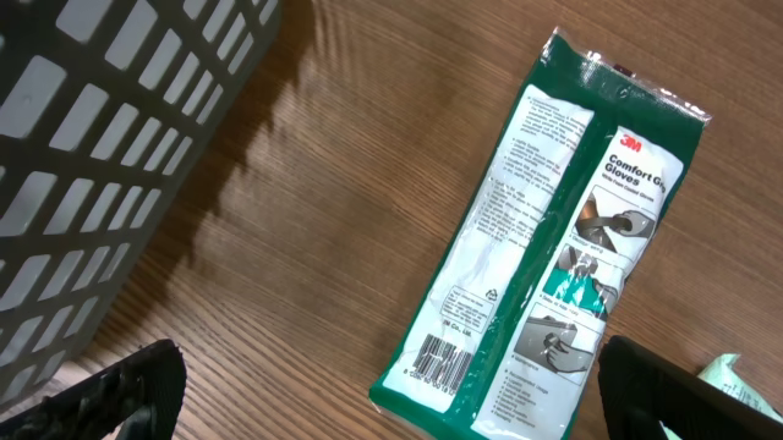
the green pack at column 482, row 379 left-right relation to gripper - Right
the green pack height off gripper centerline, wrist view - Down: 145 mm
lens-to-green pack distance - 272 mm
